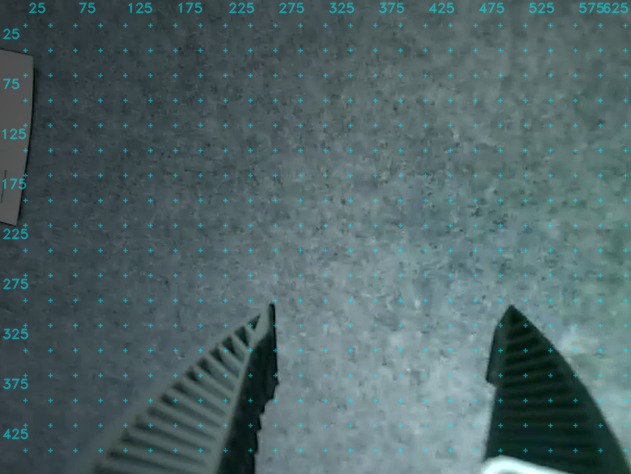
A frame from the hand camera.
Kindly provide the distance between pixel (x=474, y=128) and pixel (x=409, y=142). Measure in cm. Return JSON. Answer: {"answer_cm": 2.0}
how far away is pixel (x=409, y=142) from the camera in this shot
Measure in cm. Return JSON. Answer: {"answer_cm": 16.7}
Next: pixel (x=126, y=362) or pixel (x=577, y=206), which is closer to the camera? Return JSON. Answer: {"answer": "pixel (x=577, y=206)"}
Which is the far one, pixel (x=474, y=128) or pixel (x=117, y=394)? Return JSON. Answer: {"answer": "pixel (x=117, y=394)"}
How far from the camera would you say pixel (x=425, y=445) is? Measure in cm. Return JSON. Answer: {"answer_cm": 17.3}
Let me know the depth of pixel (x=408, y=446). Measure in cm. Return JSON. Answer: {"answer_cm": 17.5}
